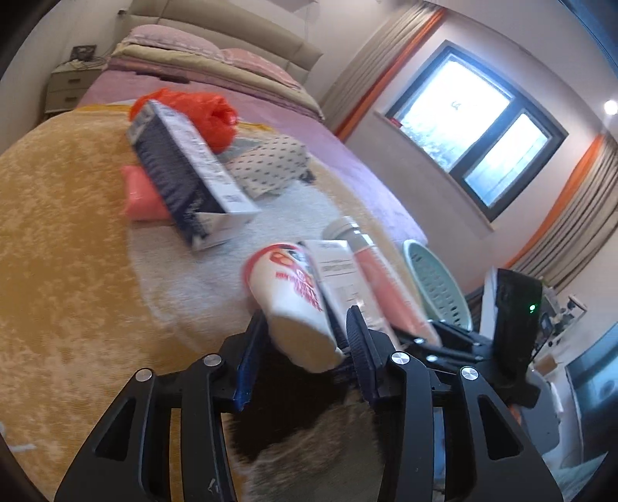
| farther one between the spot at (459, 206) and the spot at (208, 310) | The spot at (459, 206) |
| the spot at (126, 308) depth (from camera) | 10.8 cm |
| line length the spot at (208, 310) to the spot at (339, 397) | 11.5 cm |
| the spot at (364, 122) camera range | 218.2 cm |
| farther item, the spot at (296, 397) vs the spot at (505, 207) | The spot at (505, 207) |
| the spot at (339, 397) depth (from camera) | 15.6 cm |
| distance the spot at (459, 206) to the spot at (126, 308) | 213.6 cm |
